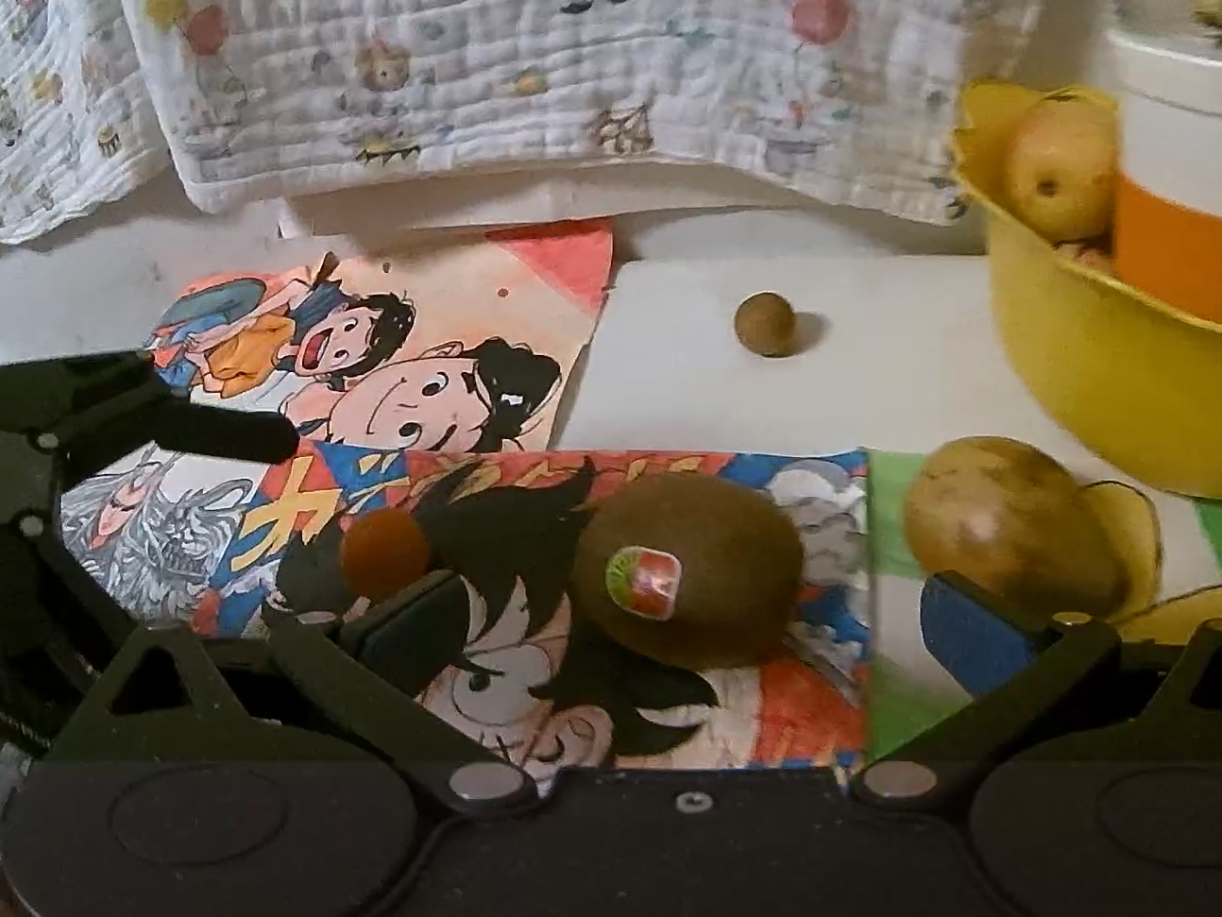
### Two boxes are each made to snugly fit one item, the kiwi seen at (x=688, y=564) or the small brown round fruit seen at (x=762, y=321). Which box is made for the small brown round fruit seen at (x=762, y=321), the smaller box or the bigger box?
The smaller box

### Suppose a radar at the camera lens pinged once. Would the echo off the small brown round fruit seen at (x=762, y=321) arrive before the echo off the kiwi?
No

### Held at the same distance in front of a wrist camera, which would block more of the view, the small brown round fruit seen at (x=762, y=321) or the kiwi?
The kiwi

### Cutting a taut straight cable from the camera to each object, which object, the small brown round fruit seen at (x=762, y=321) or the kiwi, gets the shorter cable?
The kiwi

